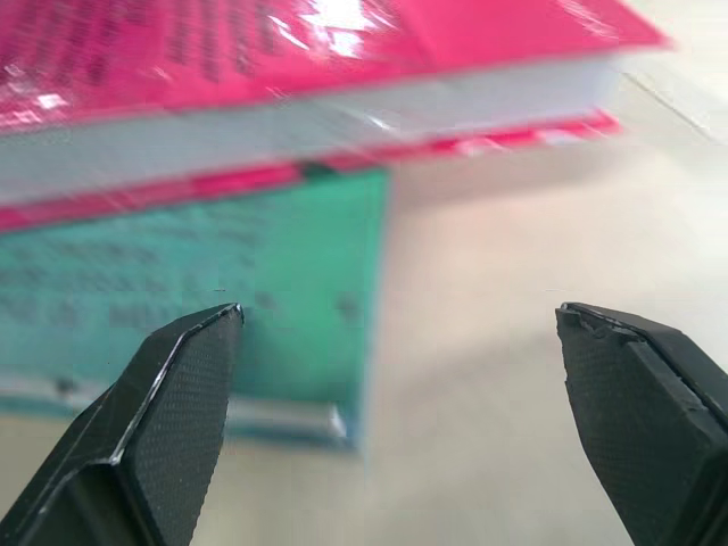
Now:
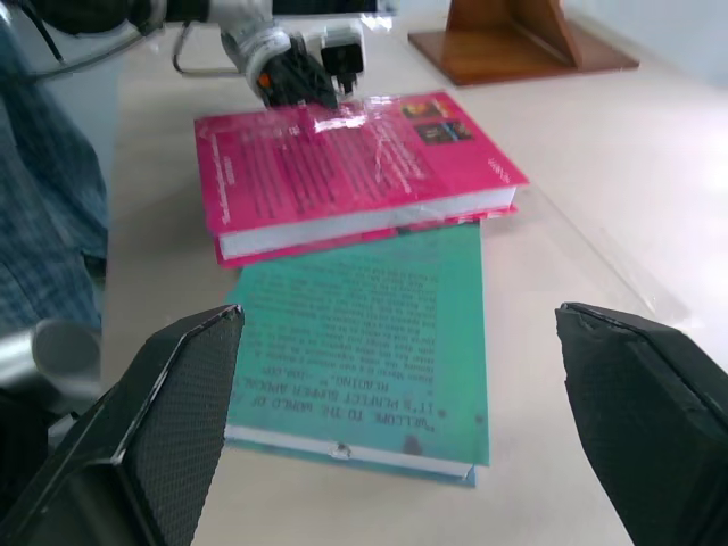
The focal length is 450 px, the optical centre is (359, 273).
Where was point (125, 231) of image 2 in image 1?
out of view
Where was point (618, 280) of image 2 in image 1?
[642, 85]
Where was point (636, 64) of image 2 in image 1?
out of view
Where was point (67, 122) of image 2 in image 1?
out of view
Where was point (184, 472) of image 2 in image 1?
on the gripper
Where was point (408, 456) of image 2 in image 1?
hidden
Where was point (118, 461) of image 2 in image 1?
on the gripper
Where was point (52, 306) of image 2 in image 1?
out of view
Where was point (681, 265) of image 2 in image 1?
out of view
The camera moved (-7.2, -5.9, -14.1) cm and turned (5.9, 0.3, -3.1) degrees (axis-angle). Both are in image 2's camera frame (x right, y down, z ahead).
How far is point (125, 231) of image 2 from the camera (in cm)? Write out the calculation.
Match in image 1: out of view, so can't triangulate
Depth: about 37.3 cm
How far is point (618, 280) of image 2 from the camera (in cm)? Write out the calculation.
Match in image 1: (642, 85)
Lens distortion: small
Without the rotation = (642, 85) rotated by (-5.9, -0.3, 3.1) degrees = (637, 153)
Parallax in y = 153 - 280 = -127 px
Pixels from centre = 153 - 273 = -120 px
Depth = (focal length * move down - pixels from centre * move ahead) / parallax = (450 * (-5.9) - (-120) * (-14.1)) / (-127) = (-2655 - 1692) / (-127) = -4347 / (-127) = 34.2 cm
